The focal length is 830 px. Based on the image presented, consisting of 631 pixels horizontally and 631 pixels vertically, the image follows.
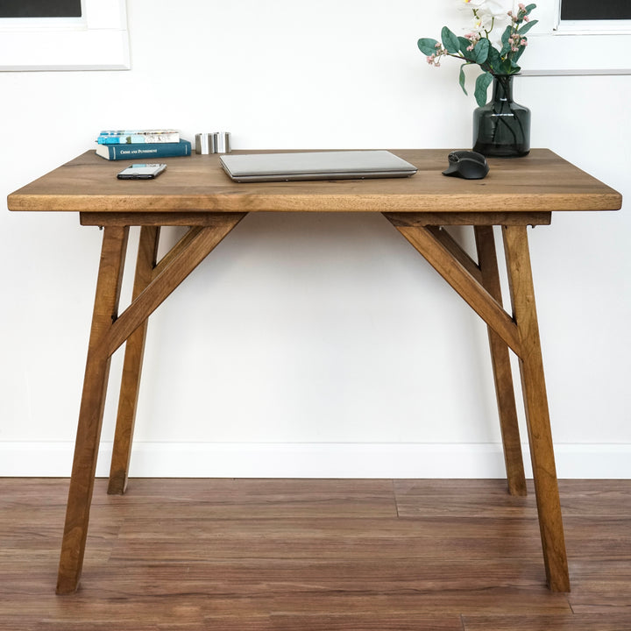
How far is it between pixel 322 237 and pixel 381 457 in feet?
1.89

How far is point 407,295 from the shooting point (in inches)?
79.0

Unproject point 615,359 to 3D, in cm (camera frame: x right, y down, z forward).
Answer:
(74, 11, 204)

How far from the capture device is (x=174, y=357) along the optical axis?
80.5 inches

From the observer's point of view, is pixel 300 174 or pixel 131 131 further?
pixel 131 131

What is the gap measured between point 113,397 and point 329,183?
895 millimetres

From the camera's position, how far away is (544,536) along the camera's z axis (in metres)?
1.61

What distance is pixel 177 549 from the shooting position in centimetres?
177

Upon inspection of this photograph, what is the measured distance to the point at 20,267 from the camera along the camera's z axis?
199 centimetres

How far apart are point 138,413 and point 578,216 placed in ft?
3.85

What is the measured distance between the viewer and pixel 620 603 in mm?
1583

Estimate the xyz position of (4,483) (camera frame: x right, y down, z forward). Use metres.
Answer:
(-0.78, 0.42, 2.07)

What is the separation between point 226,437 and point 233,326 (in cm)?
29

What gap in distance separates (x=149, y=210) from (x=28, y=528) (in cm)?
87

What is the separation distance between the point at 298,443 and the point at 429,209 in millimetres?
879

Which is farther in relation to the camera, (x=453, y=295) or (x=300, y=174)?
(x=453, y=295)

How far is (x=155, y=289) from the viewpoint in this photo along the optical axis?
4.93ft

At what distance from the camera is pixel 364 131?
1906 mm

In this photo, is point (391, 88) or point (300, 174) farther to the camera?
point (391, 88)

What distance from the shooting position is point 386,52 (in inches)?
73.1

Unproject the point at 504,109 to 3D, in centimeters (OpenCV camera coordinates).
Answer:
(40, -43, 173)
